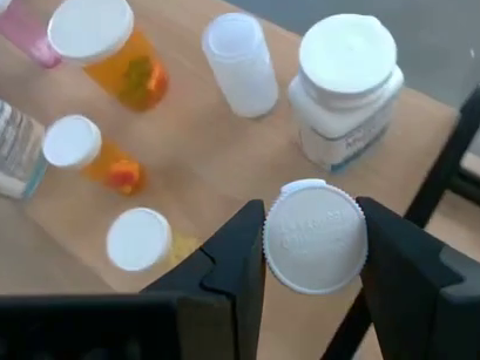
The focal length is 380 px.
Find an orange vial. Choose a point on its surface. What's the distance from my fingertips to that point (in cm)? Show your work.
Where the fingertips would meet: at (314, 215), depth: about 10.9 cm
Orange vial: at (96, 38), depth: about 19.6 cm
Forward = object depth - fingertip depth = 19.6 - 10.9 = 8.7 cm
Right of the fingertips: about -10.4 cm
Down from the fingertips: about -7.7 cm
Distance = sqrt(forward^2 + right^2 + down^2) = sqrt(8.7^2 + (-10.4)^2 + (-7.7)^2) = 15.6 cm
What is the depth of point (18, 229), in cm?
39.1
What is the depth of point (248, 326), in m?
0.074
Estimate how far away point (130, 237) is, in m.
0.158
